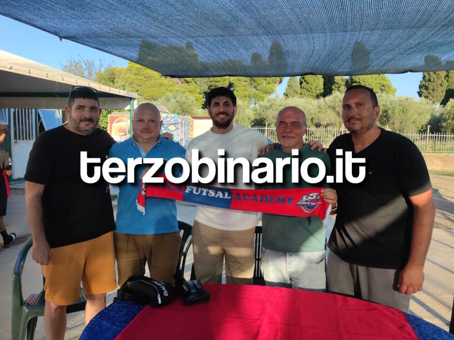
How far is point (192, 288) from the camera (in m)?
1.51
